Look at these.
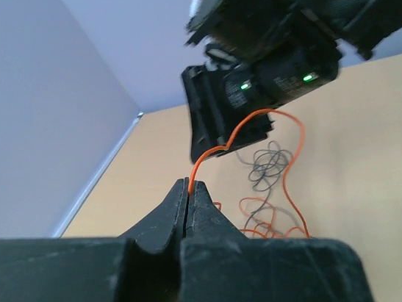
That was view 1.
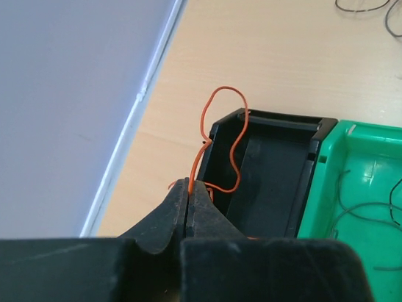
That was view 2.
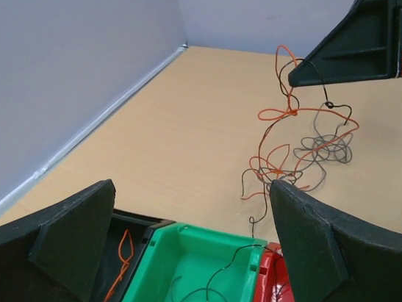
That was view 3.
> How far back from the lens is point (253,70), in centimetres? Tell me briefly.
Close to 68.5 cm.
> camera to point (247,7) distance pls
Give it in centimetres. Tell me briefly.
Its depth is about 70.0 cm.
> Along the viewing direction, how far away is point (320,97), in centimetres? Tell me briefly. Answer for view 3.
Roughly 56.9 cm from the viewpoint.
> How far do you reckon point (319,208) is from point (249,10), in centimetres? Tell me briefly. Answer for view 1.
About 29.6 cm apart.
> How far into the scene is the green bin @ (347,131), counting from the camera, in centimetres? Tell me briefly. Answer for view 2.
It's about 28.6 cm away.
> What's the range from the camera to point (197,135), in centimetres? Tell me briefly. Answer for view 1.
It's about 31.1 cm away.
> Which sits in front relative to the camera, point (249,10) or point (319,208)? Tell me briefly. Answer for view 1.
Point (249,10) is the nearer one.
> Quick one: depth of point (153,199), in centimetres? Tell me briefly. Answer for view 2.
44.2 cm.
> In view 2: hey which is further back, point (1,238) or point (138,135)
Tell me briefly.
Point (138,135) is further away.
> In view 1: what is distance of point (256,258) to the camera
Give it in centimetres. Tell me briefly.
It's about 3.2 cm away.
